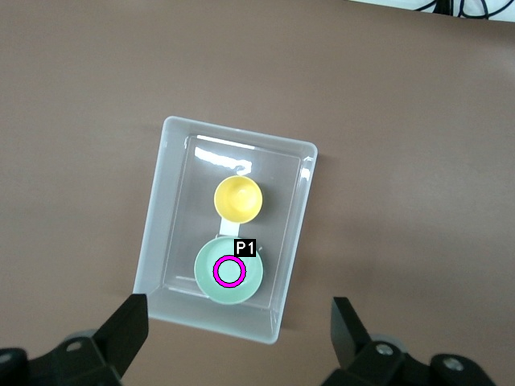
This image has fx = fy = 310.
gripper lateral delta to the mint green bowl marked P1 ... Left 48 mm
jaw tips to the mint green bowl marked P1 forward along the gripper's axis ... 416 mm
